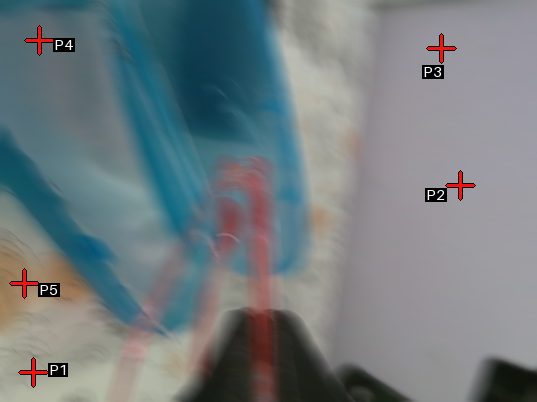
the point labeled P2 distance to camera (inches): 21.9
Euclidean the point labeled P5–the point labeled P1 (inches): 1.5
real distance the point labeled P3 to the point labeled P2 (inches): 8.8
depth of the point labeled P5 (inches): 5.1
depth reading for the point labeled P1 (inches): 5.4
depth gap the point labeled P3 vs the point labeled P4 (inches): 18.3
